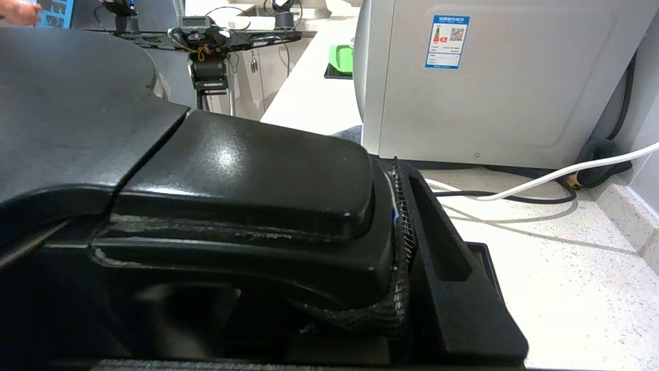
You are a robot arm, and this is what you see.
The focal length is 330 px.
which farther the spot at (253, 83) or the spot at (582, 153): spot at (253, 83)
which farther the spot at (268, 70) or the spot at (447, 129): spot at (268, 70)
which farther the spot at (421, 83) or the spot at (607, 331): spot at (421, 83)
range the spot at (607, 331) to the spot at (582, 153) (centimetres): 27.6
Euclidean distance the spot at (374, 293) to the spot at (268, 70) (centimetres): 168.1
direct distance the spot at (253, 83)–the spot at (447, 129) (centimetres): 132.4
